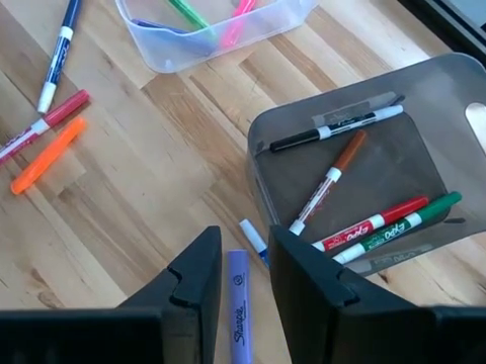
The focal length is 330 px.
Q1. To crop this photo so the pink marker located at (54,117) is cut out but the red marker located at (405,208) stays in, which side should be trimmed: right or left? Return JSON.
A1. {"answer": "left"}

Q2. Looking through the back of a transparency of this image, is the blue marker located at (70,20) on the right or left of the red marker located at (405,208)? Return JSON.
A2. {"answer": "right"}

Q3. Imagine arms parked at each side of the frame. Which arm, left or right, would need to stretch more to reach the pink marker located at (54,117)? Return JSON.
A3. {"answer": "right"}

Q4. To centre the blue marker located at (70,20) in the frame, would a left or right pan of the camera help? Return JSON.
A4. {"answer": "left"}

